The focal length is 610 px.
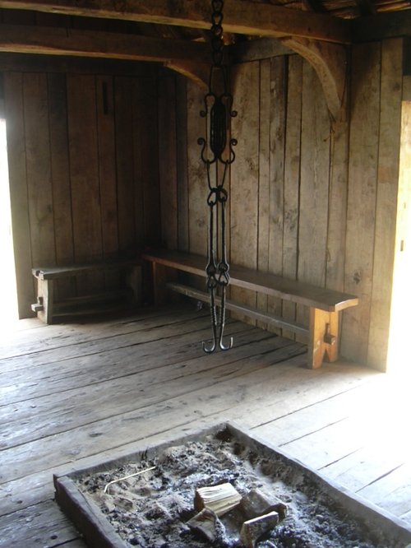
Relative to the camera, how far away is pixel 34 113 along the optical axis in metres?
5.25

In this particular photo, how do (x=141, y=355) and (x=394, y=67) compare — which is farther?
(x=141, y=355)

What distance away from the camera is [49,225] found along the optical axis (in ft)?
18.0

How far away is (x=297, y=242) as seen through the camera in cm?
463

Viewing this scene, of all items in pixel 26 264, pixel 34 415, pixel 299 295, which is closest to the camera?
pixel 34 415

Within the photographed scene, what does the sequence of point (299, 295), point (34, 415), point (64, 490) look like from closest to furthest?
1. point (64, 490)
2. point (34, 415)
3. point (299, 295)

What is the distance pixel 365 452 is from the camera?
3.05 m

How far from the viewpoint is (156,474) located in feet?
9.03

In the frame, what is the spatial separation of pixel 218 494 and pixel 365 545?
60 centimetres

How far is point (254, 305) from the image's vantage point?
16.8 ft

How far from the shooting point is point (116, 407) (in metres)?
3.61

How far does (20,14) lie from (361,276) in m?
3.43

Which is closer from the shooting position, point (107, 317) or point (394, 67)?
point (394, 67)

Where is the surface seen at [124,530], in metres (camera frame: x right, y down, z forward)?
(-0.31, 0.98, 2.33)

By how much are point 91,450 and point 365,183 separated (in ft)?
8.03

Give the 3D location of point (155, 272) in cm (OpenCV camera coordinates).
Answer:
(-47, -1, 573)

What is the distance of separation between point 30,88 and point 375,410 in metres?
3.81

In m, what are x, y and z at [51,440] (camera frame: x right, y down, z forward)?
(-0.81, 0.88, 3.21)

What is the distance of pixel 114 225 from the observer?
579 centimetres

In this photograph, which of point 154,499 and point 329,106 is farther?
point 329,106

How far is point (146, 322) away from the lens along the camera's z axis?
5.32 metres

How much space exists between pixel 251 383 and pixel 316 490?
143 centimetres

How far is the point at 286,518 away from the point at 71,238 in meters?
3.79
